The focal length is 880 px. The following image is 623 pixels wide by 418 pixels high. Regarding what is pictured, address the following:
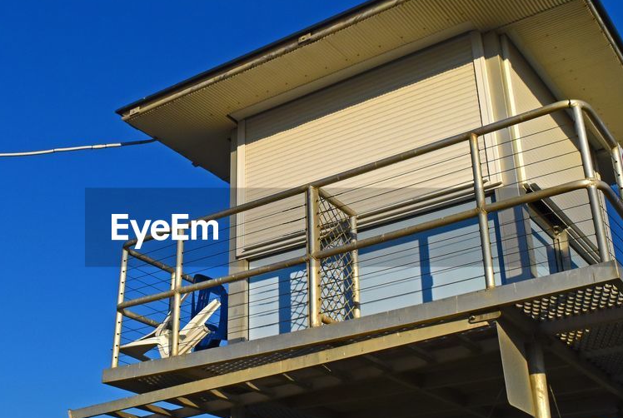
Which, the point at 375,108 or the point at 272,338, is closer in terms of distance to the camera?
the point at 272,338

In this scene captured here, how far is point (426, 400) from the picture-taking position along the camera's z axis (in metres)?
11.1

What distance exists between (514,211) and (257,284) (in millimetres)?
3358

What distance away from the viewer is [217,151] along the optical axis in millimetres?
13544

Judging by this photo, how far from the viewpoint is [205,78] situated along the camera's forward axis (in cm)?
1171

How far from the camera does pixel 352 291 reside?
970cm

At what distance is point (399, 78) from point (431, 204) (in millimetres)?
2063

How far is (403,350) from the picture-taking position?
8.32m

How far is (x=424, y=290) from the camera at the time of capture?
9549mm

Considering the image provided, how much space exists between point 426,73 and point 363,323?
404cm

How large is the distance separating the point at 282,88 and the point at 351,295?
11.5 ft

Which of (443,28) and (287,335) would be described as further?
(443,28)

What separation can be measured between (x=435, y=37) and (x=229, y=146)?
3.79 meters

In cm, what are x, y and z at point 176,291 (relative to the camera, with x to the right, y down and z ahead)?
(-150, 92, 966)

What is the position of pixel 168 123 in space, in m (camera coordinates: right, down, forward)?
(-2.07, -1.24, 12.65)

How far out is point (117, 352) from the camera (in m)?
9.97

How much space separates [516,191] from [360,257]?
6.23 feet

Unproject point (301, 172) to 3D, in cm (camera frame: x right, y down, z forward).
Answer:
(-14, -47, 1157)

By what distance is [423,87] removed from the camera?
11.0m

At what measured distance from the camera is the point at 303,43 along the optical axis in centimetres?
1106

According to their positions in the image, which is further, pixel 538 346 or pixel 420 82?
pixel 420 82
